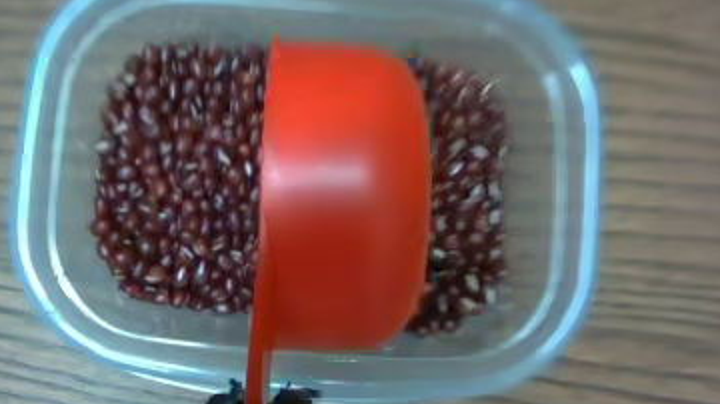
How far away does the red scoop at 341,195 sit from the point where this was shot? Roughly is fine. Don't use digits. eleven centimetres
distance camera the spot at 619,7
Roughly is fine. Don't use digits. twenty-seven centimetres
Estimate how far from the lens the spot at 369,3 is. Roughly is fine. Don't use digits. nineteen centimetres
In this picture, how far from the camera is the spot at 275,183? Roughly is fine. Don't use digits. eleven centimetres
